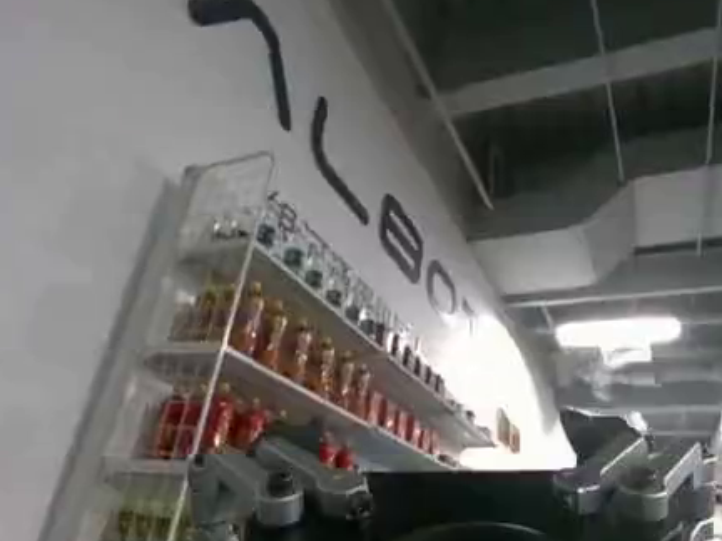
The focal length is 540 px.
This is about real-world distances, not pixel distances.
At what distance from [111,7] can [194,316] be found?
0.409m

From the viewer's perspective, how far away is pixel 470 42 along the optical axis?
1.507 metres

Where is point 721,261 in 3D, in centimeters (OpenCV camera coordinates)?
(127.1, -3.3, 181.5)

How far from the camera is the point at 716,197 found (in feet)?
5.164

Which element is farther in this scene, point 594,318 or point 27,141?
point 594,318

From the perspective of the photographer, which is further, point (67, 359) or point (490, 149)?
point (490, 149)

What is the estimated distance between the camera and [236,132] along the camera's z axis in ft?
2.954

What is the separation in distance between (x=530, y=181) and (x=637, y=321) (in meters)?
0.797

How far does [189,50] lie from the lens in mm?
833

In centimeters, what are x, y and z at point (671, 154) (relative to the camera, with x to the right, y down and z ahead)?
(93.4, -34.9, 156.7)

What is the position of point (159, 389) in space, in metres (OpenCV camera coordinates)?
(-0.247, 0.147, 0.682)

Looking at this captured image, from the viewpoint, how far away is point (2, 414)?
0.546 m

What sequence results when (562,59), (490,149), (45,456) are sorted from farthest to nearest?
(490,149)
(562,59)
(45,456)

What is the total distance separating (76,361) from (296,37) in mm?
758

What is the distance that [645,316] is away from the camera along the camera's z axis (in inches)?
82.42

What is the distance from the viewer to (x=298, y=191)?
1.031 meters

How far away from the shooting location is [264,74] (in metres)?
0.986

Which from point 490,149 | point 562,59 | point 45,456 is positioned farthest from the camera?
point 490,149

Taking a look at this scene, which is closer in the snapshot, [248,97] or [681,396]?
[248,97]

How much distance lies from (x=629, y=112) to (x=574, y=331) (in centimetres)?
101.7

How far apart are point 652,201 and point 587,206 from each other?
212mm

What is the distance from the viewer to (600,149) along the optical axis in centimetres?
171.8

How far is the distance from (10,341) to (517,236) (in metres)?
1.473
